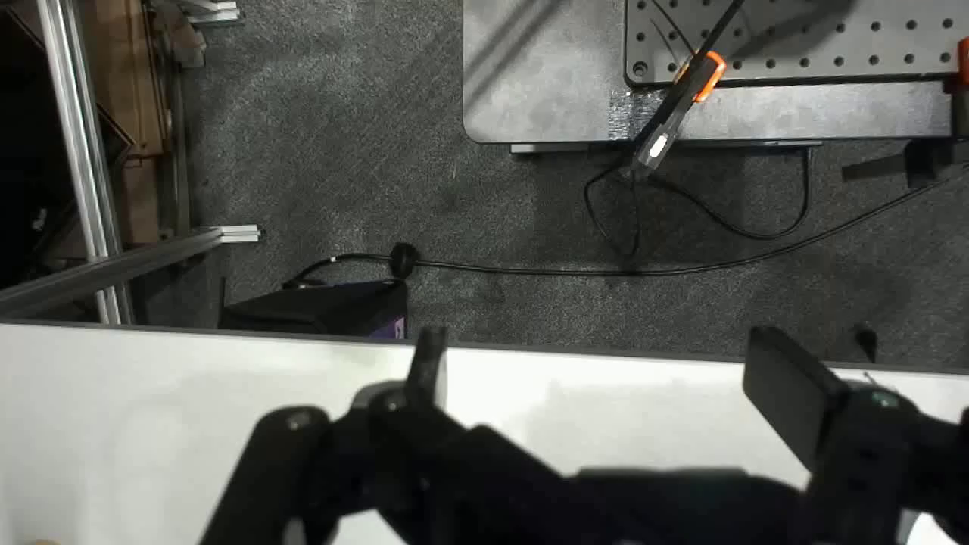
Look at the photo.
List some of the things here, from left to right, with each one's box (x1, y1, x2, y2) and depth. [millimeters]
cardboard box: [14, 0, 167, 157]; 1301 mm
cardboard box: [114, 158, 159, 247]; 1350 mm
perforated metal plate: [625, 0, 969, 85]; 448 mm
black orange tool: [628, 0, 744, 179]; 443 mm

